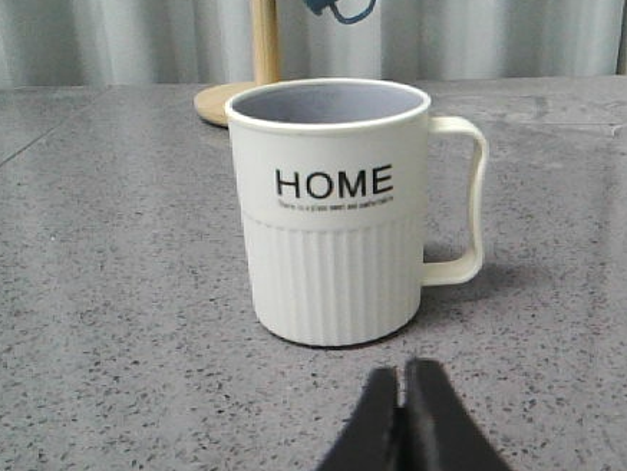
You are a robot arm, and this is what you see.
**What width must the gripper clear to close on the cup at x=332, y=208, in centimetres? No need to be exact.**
~10 centimetres.

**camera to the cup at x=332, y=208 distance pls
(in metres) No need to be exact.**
~0.27 metres.

